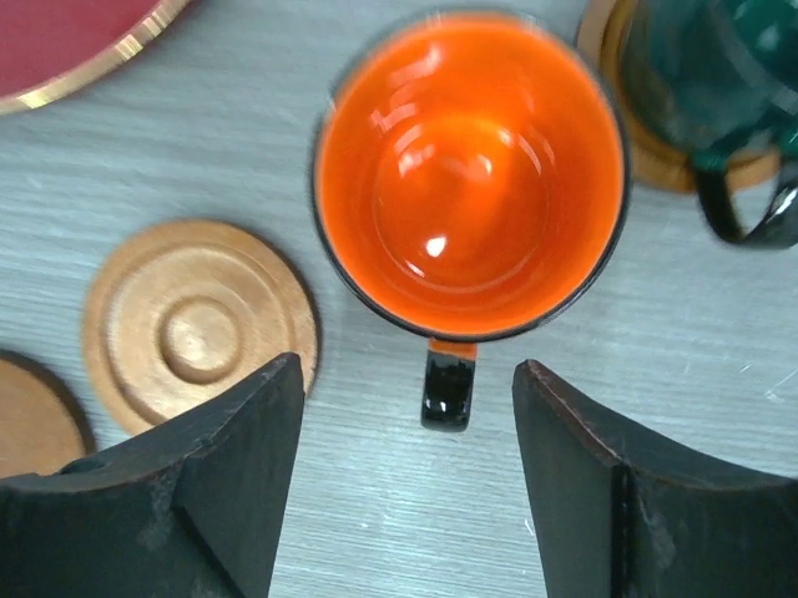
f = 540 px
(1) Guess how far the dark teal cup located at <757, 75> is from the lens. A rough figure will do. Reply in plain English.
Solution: The distance from the camera to the dark teal cup located at <757, 75> is 5 inches.
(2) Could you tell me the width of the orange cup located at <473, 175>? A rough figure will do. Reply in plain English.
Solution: The orange cup located at <473, 175> is approximately 3 inches in width.
